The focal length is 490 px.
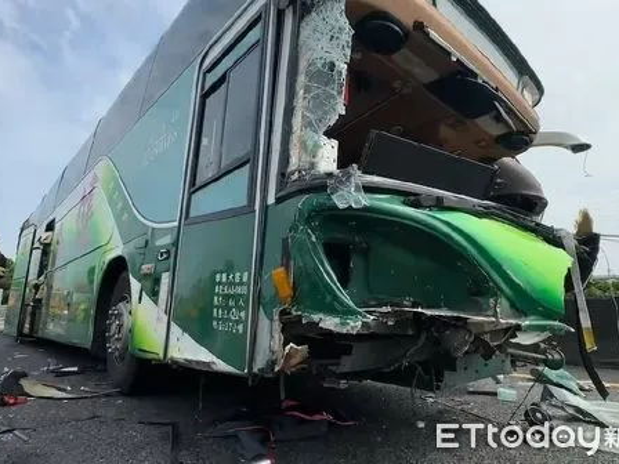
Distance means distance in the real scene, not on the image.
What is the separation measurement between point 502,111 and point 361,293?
6.02ft

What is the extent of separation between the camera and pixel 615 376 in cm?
573

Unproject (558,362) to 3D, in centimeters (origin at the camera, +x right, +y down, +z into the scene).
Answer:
(122, 64, 253)

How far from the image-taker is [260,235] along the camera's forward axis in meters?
2.40

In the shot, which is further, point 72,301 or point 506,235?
point 72,301

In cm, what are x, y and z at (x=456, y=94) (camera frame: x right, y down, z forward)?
(93, -88, 322)

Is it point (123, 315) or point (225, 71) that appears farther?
point (123, 315)

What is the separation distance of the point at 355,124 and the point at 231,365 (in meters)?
2.04

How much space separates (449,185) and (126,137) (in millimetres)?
3327

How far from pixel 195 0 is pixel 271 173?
2.12 metres

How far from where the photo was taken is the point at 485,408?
12.9 feet

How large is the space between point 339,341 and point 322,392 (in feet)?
6.67

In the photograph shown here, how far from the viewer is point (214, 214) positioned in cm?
283

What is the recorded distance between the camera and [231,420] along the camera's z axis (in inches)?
121

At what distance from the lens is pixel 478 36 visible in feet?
10.4

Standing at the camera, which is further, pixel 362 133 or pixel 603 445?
pixel 362 133

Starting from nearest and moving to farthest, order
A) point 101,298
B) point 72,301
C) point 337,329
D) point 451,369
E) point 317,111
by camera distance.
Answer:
point 337,329, point 317,111, point 451,369, point 101,298, point 72,301

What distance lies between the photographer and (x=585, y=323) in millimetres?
2300

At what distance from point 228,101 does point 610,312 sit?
612 centimetres

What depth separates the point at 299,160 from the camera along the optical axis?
2.29 m

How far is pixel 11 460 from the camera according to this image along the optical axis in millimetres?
2397

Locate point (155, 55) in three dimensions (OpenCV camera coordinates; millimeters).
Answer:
(-1448, -1654, 4538)

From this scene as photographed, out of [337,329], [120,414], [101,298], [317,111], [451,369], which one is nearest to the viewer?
[337,329]
